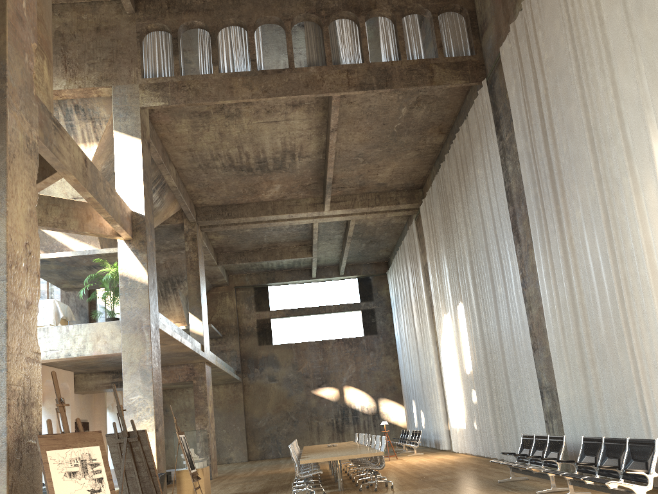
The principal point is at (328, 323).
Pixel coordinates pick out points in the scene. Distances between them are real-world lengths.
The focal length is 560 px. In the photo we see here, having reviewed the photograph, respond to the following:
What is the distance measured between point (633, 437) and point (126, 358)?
30.7 ft

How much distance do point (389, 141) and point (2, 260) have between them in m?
13.4

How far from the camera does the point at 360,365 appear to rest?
2871 cm

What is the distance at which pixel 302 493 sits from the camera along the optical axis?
1192 centimetres

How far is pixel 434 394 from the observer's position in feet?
68.0

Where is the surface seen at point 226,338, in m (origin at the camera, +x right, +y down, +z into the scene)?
(-5.15, 0.73, 28.39)

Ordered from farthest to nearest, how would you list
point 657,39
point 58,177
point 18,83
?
point 58,177, point 657,39, point 18,83

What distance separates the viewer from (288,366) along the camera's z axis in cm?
2856

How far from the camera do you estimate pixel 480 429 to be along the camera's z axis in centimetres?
1559

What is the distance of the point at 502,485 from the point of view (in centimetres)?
1009

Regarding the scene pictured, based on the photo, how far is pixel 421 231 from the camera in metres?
21.1

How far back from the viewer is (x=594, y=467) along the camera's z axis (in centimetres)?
760

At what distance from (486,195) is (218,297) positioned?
18.1 meters

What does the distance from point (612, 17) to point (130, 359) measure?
1021cm

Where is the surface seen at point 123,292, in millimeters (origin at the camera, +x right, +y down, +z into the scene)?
(-4337, -656, 11930)

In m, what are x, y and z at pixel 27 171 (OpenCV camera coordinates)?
(-2.96, -1.49, 5.55)

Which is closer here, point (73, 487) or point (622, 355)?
point (73, 487)

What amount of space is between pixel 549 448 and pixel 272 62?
1578 cm

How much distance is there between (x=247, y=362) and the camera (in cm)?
2853

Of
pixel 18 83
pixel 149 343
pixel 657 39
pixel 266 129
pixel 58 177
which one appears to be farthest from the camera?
pixel 266 129

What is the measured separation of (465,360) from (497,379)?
2584 millimetres

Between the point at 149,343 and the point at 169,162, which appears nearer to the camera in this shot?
the point at 149,343

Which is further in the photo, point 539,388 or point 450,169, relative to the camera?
point 450,169
